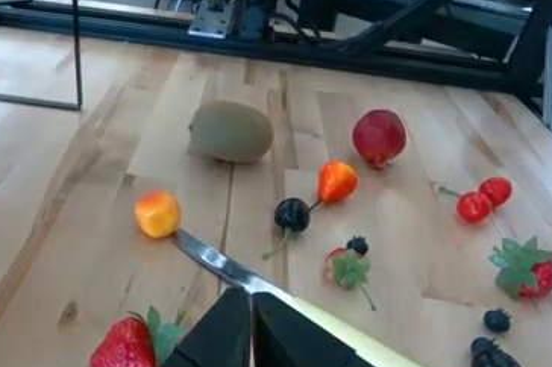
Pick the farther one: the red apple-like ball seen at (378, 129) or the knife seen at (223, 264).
the red apple-like ball
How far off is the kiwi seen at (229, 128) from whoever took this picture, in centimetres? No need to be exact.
41 cm
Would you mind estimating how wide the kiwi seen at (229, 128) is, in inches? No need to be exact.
2 in
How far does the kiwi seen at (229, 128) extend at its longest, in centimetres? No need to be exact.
7 cm
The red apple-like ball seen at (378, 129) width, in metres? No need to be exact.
0.05 m
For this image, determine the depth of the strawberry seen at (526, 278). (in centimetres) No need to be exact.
32 cm
